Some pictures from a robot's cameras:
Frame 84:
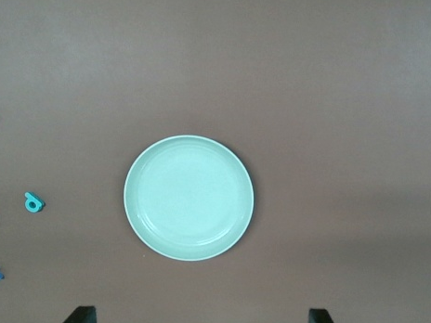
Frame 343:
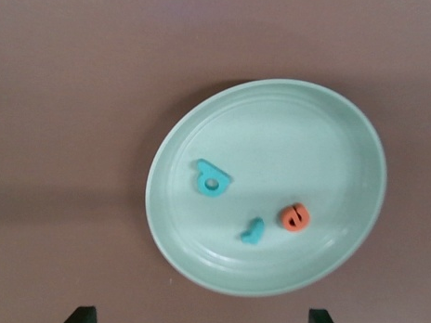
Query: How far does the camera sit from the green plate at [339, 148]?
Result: 30.0 centimeters
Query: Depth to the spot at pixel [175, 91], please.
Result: 28.0 centimeters
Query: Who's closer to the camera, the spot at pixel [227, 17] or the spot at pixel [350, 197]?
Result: The spot at pixel [227, 17]
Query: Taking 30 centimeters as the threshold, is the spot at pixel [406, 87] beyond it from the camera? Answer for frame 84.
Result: Yes
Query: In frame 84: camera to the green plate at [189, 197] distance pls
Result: 57.0 centimeters
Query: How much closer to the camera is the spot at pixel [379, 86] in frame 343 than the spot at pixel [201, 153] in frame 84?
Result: 26.6 centimeters
